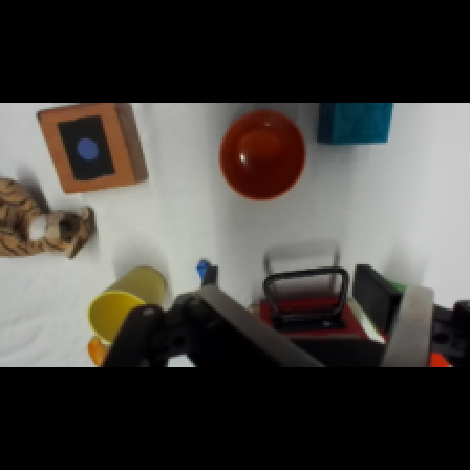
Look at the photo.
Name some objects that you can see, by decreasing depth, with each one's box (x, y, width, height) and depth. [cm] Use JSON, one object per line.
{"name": "orange object", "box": [88, 338, 21, 29], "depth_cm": 39.1}
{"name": "small blue object", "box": [197, 260, 15, 21], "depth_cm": 33.7}
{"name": "yellow cup", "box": [88, 266, 78, 78], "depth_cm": 31.5}
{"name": "tiger plush toy", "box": [0, 178, 92, 80], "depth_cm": 30.0}
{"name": "orange bowl", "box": [220, 111, 86, 90], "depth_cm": 29.4}
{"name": "small blue object", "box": [78, 138, 21, 24], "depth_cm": 26.7}
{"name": "wooden box", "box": [38, 103, 109, 90], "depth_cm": 26.6}
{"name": "small blue object", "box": [319, 103, 75, 42], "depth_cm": 24.0}

